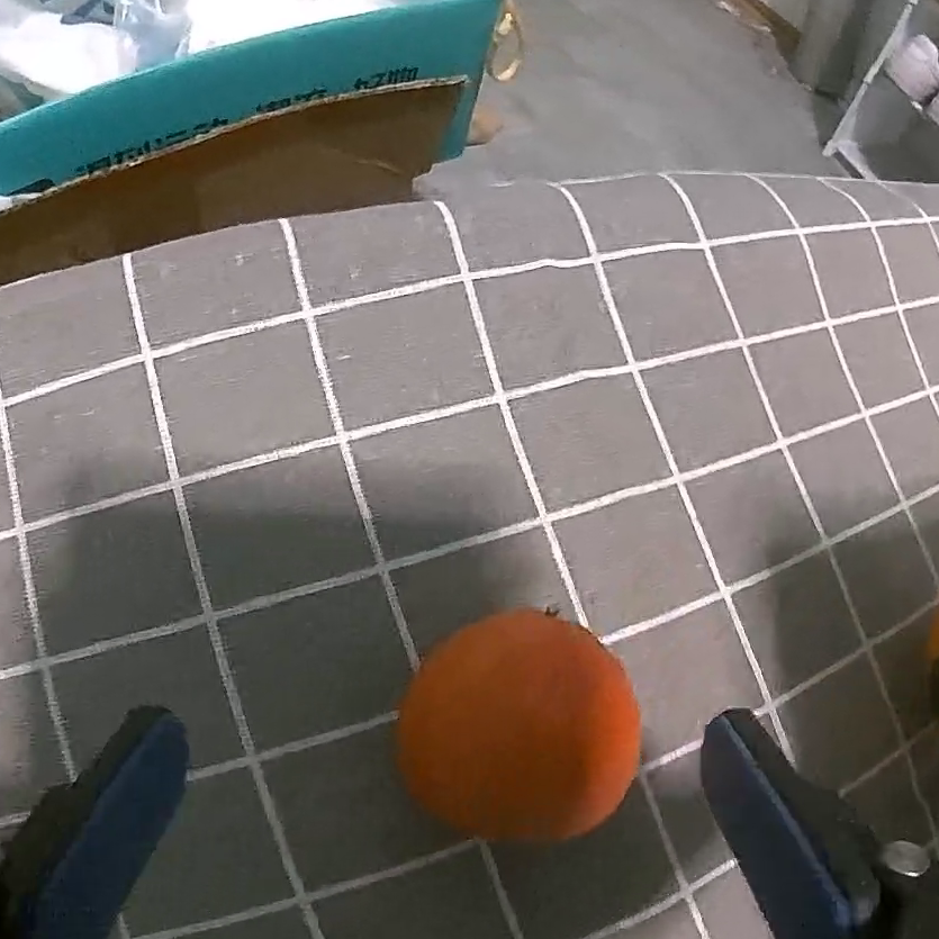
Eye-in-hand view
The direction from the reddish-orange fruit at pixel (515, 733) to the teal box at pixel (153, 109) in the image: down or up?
up
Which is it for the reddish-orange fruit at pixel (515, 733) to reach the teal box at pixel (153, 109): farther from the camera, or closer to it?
farther
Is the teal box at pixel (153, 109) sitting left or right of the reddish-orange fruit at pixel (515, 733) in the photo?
left
